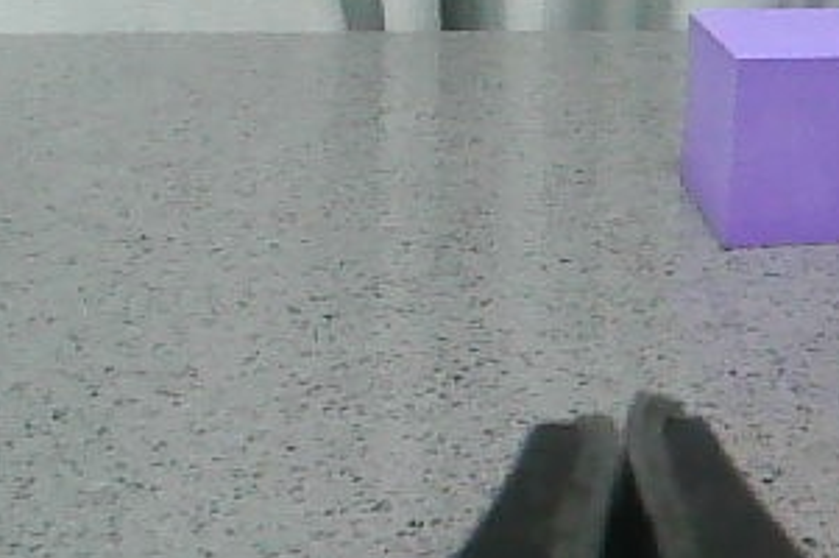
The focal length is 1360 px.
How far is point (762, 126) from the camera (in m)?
0.399
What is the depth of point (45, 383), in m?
0.326
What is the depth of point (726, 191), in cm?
41.0
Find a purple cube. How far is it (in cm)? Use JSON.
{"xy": [809, 99], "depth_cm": 39.8}
